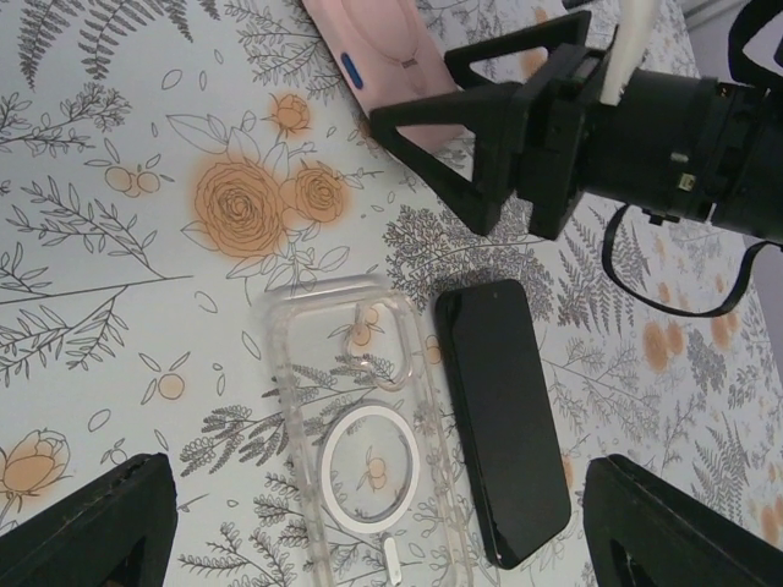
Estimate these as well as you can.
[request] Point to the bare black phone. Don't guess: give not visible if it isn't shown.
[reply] (499, 417)
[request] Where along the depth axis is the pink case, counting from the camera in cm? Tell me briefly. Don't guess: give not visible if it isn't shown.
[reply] Approximately 27.2 centimeters.
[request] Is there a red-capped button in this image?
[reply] No
